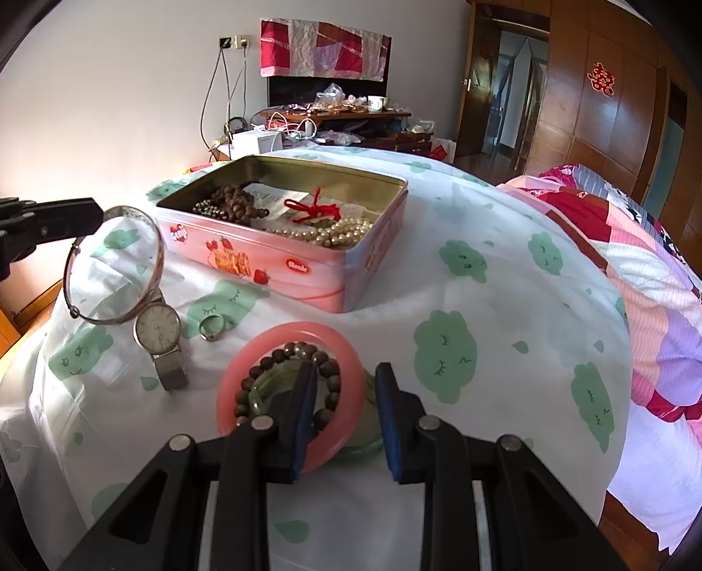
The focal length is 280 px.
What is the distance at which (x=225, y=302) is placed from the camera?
0.178 metres

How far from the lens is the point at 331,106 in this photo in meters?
1.242

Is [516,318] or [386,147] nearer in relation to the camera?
[516,318]

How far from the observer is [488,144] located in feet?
11.002

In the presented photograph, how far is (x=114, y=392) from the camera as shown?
10.8 cm

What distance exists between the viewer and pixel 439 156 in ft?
7.713

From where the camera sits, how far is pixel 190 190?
23.5 cm

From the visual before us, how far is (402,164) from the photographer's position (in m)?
0.390

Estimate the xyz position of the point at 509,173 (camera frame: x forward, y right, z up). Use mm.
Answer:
(2963, 2072, 1482)

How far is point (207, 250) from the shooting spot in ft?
0.638

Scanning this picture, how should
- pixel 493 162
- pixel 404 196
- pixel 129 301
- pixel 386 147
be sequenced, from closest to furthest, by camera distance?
pixel 129 301
pixel 404 196
pixel 386 147
pixel 493 162

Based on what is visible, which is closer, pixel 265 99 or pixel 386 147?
pixel 265 99

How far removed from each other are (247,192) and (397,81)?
215.6 cm

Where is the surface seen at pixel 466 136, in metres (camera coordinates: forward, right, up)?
(2.802, 1.418, 1.833)

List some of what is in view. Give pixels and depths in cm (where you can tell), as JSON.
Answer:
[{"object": "wristwatch", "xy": [158, 327], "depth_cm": 13.6}, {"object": "green bangle", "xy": [364, 446]}, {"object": "ring", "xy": [212, 326]}, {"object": "pink bangle", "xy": [243, 363]}, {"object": "brown bead bracelet", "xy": [288, 352]}]

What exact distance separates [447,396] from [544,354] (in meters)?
0.088

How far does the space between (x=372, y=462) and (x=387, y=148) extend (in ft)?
5.848

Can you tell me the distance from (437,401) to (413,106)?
2.560 metres
